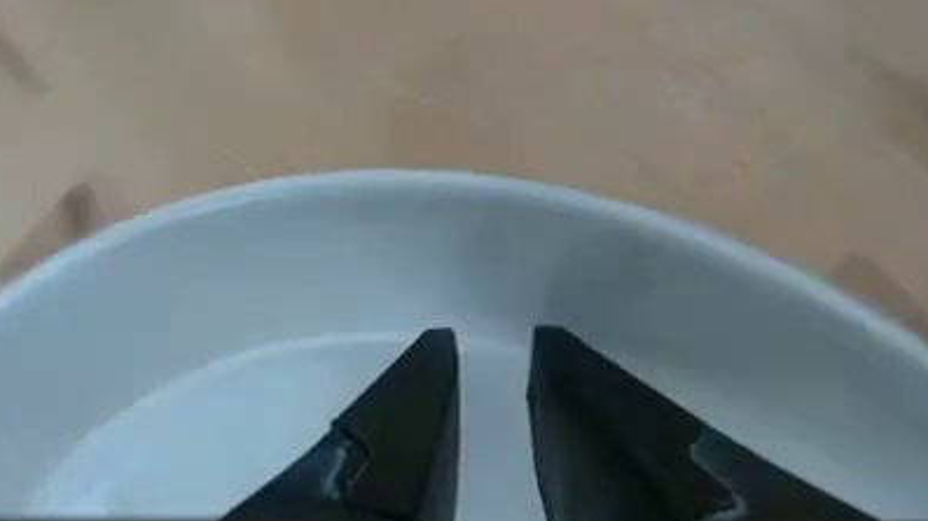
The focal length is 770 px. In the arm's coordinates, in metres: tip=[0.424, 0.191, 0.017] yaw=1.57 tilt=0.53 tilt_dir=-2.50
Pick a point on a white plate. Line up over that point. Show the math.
White plate: pixel (155, 370)
Going straight down, the gripper lands at: (531, 349)
Gap right in the image ≈ -0.067 m
Gap up in the image ≈ -0.006 m
Image right, in the arm's axes = (cos(yaw), sin(yaw)) = (cos(1.57), sin(1.57)) = (0.001, 1.000)
Image up, in the arm's axes = (-sin(yaw), cos(yaw)) = (-1.000, 0.001)
Move = gap right * image right + gap up * image up = -0.067 * (0.001, 1.000) + (-0.006) * (-1.000, 0.001) = (0.006, -0.067) m
New position = tip + move = (0.424, 0.191) + (0.006, -0.067) = (0.430, 0.124) m
Distance to move = sqrt(0.006^2 + (-0.067)^2) = 0.067 m
Lined up to begin with (within 0.02 m)? 0.067 >= 0.02, so no
